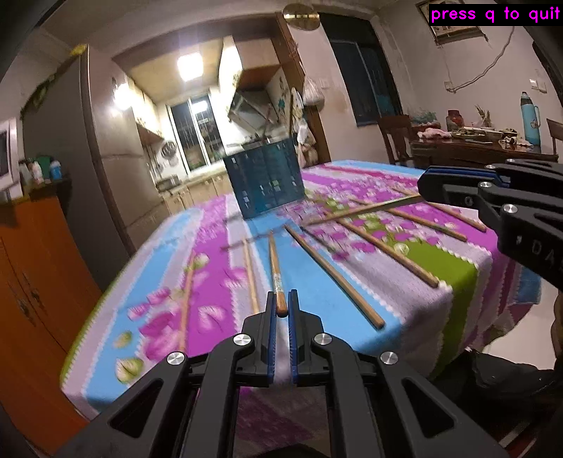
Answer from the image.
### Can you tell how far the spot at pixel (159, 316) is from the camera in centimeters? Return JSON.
{"estimate_cm": 21.5}

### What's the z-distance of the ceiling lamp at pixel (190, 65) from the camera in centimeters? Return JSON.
{"estimate_cm": 192.7}

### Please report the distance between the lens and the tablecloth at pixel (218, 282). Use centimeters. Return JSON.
{"estimate_cm": 25.3}

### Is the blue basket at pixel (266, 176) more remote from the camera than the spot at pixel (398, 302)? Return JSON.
{"estimate": true}

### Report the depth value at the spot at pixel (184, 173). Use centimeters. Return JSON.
{"estimate_cm": 323.8}

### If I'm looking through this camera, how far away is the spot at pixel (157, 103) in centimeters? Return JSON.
{"estimate_cm": 261.9}

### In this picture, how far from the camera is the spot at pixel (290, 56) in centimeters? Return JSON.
{"estimate_cm": 129.9}

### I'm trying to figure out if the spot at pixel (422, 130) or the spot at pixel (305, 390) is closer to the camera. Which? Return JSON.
{"estimate": "spot at pixel (305, 390)"}

